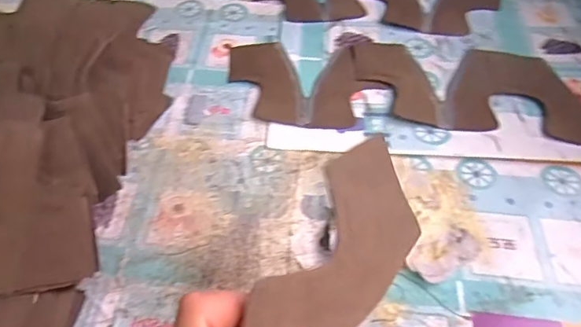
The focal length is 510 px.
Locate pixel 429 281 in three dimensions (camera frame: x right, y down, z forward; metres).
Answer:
(0.118, 0.099, 0.446)

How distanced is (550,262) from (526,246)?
0.02 metres

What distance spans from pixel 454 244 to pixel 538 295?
7.6 cm

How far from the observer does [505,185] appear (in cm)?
51.3

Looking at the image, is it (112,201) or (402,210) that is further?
(112,201)

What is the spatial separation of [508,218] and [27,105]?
45.5 cm

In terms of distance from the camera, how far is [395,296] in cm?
44.4

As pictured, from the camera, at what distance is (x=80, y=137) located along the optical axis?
44.1cm

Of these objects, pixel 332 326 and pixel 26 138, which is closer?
pixel 332 326

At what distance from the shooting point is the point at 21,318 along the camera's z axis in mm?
395

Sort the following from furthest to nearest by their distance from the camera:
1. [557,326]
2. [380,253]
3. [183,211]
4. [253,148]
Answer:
1. [253,148]
2. [183,211]
3. [557,326]
4. [380,253]

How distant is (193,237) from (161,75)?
170 millimetres

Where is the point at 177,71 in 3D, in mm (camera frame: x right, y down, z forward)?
(-143, -115, 622)

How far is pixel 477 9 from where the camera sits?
0.68 meters

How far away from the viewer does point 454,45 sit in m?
0.65

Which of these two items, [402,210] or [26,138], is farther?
[26,138]

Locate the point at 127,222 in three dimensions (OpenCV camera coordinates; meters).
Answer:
(-0.159, 0.056, 0.486)

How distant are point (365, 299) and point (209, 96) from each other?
37.9 centimetres

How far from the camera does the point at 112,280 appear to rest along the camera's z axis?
44.8 centimetres

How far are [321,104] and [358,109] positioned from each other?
1.63 inches

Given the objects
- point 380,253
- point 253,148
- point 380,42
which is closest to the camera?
point 380,253

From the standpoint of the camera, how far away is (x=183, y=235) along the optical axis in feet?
1.57

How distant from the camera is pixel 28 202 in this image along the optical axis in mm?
414
